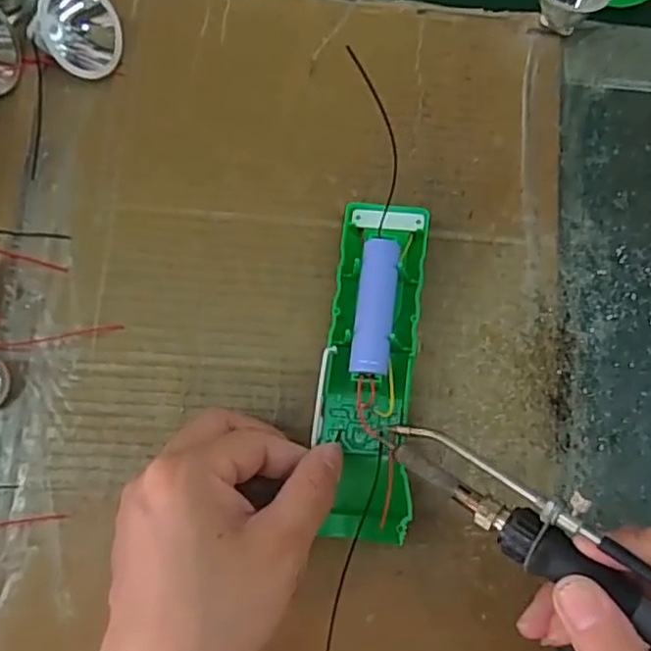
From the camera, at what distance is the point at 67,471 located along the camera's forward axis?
1.020 feet

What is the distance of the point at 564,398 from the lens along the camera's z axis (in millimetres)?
313

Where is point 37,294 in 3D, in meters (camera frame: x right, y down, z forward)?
(-0.134, -0.014, 0.329)

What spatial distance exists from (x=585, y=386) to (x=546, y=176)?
11.3cm

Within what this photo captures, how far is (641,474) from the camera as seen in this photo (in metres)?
0.305

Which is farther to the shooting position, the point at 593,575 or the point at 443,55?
the point at 443,55

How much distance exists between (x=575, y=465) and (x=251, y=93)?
253mm

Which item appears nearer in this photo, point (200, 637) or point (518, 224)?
point (200, 637)

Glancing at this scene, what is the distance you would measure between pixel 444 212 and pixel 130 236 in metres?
0.157

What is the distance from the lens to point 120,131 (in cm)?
34.5

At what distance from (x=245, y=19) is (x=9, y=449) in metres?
0.242

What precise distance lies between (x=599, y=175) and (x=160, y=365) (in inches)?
9.79

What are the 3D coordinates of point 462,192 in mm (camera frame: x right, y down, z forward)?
(73, -70, 329)

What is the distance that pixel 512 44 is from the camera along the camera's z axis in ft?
1.105

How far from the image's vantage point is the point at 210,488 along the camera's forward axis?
234 mm

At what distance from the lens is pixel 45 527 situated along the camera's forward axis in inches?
12.06

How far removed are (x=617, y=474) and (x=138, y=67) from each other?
1.060ft

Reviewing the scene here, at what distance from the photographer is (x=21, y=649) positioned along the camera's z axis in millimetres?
296

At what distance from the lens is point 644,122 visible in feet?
1.094

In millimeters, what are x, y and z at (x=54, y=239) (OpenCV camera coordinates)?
(-128, -41, 334)

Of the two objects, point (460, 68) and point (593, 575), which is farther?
point (460, 68)
